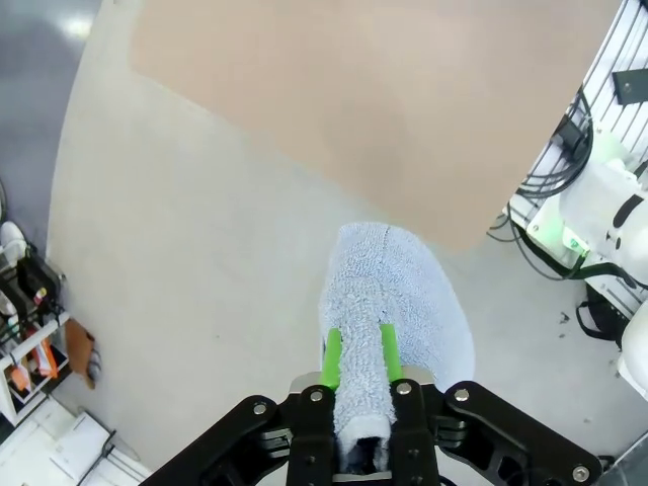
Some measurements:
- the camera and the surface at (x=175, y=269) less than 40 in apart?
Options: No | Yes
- No
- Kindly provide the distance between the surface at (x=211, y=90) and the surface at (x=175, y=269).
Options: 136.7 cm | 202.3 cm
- 136.7 cm
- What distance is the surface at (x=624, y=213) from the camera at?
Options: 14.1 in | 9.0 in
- 14.1 in
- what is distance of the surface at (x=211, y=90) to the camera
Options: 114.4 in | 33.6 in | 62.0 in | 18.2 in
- 18.2 in
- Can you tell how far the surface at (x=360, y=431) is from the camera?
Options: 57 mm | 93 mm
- 93 mm
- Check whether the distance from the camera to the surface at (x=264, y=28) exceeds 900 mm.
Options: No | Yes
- No
